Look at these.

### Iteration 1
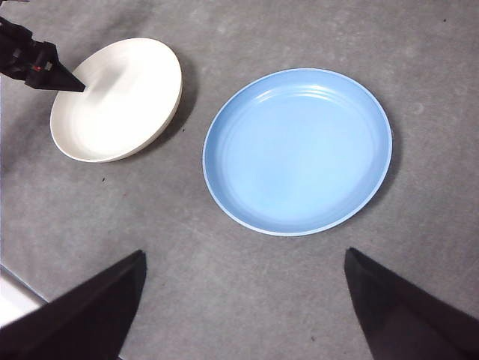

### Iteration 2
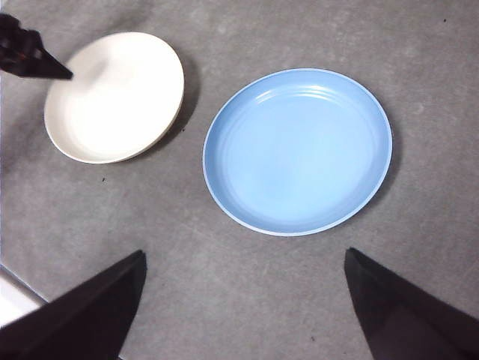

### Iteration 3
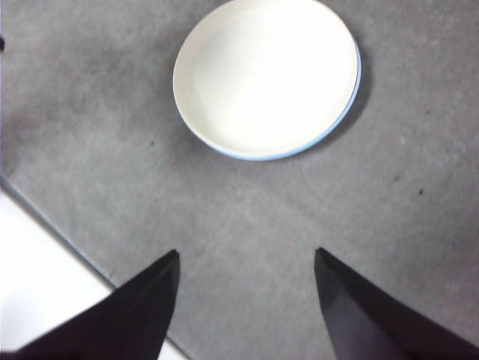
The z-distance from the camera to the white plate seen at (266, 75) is 40.0 centimetres.
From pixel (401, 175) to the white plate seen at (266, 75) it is 18.8 centimetres.
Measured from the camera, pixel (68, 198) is 42.2 centimetres away.
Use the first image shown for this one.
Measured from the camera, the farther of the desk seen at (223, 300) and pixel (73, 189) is pixel (73, 189).
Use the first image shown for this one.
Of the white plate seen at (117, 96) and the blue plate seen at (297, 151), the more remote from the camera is the white plate.
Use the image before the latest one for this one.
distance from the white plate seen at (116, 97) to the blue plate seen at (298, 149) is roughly 28.2 centimetres
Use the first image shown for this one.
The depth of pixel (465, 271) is 29.3 centimetres.
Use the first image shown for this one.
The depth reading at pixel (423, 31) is 40.2 centimetres.
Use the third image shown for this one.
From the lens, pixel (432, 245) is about 30.1 centimetres away.
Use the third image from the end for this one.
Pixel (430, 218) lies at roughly 31.8 centimetres from the camera.
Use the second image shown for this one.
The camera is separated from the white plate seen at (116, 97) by 48.9 centimetres.
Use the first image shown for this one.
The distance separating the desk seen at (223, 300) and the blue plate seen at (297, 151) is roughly 17.7 centimetres.
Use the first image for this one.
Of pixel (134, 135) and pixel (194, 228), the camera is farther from pixel (134, 135).
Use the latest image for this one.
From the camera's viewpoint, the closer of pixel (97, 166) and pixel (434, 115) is pixel (434, 115).
